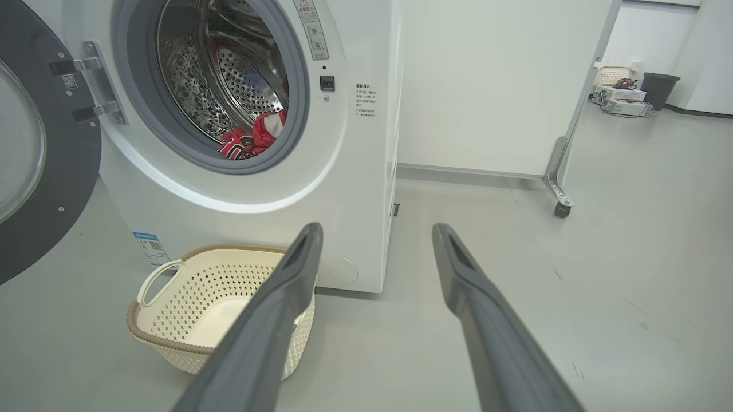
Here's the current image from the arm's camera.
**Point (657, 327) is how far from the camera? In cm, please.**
56.6

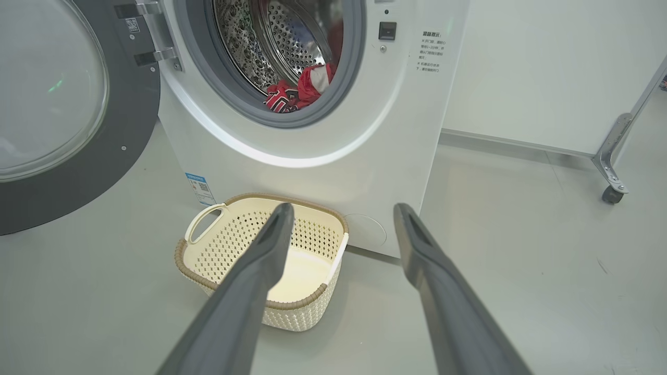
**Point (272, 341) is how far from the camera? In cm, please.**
43.9

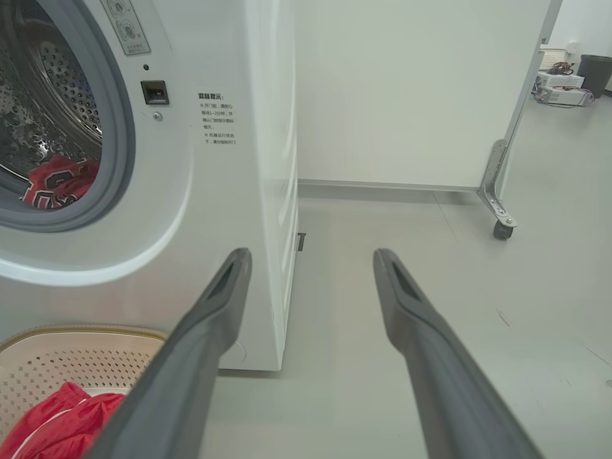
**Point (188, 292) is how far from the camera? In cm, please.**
39.3

